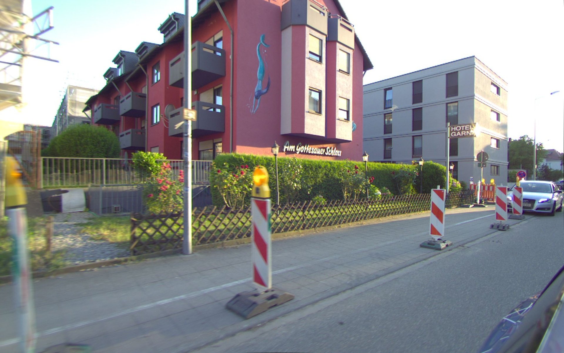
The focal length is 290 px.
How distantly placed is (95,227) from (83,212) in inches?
119

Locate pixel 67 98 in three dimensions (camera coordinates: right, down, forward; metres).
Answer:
(-28.75, -9.83, 39.83)

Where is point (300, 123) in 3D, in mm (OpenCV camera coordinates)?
(1174, -2525, 15348)

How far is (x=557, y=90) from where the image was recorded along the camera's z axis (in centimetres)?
2498

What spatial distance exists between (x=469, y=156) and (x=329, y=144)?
17.8m

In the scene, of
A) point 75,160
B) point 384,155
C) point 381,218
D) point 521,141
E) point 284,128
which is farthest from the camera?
point 521,141

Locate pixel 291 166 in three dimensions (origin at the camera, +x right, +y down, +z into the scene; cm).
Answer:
(54, -27, 1155)

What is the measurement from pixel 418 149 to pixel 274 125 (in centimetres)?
2272

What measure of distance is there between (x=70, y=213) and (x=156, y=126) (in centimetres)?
1182

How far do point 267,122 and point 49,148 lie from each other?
400 inches

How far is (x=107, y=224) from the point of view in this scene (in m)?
7.21

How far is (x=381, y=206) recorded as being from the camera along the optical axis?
40.5 ft

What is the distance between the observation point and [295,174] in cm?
1006

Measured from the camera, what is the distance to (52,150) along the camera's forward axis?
1317 cm

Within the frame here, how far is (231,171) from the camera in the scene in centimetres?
877

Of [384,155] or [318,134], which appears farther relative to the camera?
[384,155]

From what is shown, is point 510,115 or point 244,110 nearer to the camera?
point 244,110

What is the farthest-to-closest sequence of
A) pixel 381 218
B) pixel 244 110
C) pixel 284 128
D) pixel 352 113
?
pixel 352 113
pixel 284 128
pixel 244 110
pixel 381 218

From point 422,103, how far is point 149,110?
27.1 m

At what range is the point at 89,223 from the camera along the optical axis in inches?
282

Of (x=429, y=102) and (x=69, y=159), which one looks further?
(x=429, y=102)

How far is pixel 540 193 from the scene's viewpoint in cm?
1217

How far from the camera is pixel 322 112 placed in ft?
53.5
